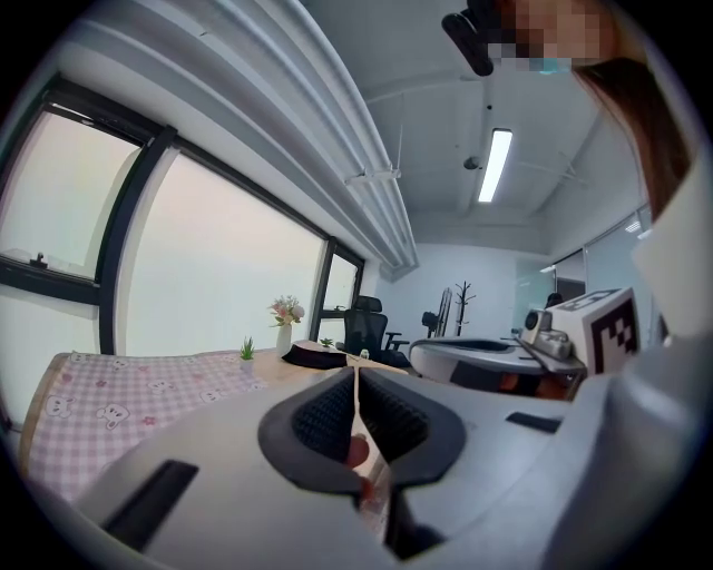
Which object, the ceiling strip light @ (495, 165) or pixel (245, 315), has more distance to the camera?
I'd go with the ceiling strip light @ (495, 165).

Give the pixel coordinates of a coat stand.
(461, 307)

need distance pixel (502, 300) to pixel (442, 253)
roughly 146 cm

